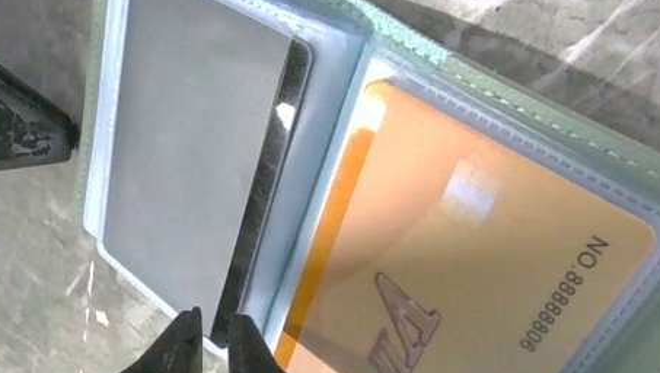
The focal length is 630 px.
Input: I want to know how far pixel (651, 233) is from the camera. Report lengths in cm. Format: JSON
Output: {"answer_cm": 10}
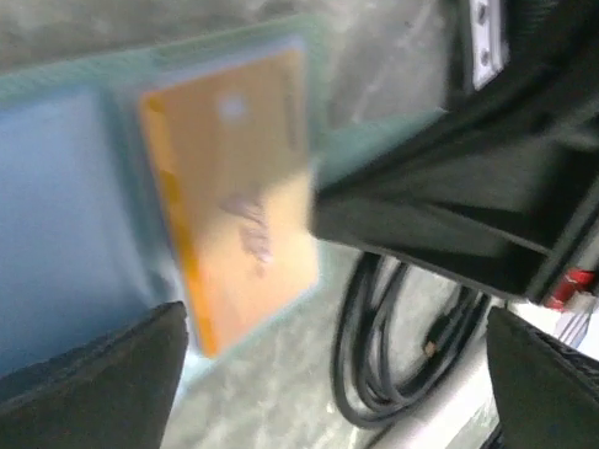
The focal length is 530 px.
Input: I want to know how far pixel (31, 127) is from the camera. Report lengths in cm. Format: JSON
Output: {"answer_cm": 12}
